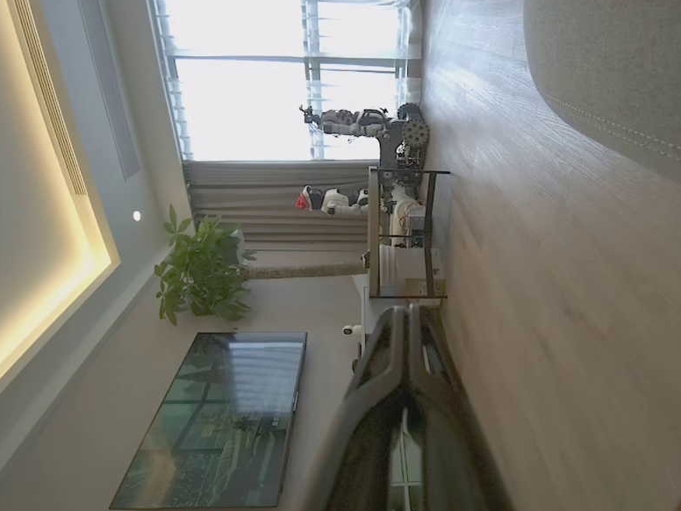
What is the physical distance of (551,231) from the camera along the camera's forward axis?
1078 mm

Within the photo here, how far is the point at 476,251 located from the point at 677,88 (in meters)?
1.696

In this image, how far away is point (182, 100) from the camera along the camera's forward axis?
407.8 cm

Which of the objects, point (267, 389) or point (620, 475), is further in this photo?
point (267, 389)

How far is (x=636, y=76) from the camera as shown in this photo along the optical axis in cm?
26.2

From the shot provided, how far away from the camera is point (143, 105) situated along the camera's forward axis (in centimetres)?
400.5

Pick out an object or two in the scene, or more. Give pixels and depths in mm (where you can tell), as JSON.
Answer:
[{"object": "rack", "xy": [375, 226]}, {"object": "television", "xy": [219, 416], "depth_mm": 2471}, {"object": "plant", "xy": [202, 271], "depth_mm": 3305}]

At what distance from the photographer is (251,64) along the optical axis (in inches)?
152.69

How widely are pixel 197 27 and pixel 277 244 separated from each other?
1948 mm

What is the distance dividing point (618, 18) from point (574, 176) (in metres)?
0.761

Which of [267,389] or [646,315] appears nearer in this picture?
[646,315]

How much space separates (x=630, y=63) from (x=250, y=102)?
406.9cm

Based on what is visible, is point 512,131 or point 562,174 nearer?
point 562,174

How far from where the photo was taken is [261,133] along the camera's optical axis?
13.524 feet

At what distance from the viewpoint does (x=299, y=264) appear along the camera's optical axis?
11.524ft

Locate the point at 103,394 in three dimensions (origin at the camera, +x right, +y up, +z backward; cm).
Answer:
(-139.6, -83.1, -282.8)

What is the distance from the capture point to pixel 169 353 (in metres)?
3.066

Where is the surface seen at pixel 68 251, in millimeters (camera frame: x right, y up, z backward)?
(-1959, 30, -3469)
